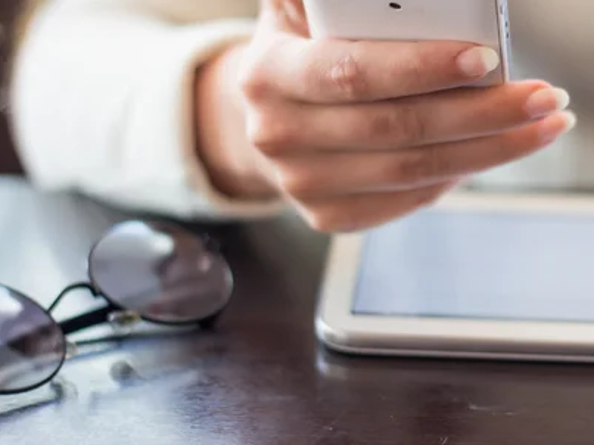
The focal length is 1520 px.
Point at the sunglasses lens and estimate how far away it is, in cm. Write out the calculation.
Position in the image: (161, 273)
Endpoints: (92, 252), (232, 292)
Size in the image = sqrt((232 - 92)**2 + (292 - 252)**2) = 146 px
Actual size ~ 5.0 cm
Distance = focal length * actual size / size in the image = 1520 * 5.0 / 146 = 52.1 cm
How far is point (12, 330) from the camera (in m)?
0.474
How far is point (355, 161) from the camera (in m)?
0.499
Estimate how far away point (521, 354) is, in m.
0.486
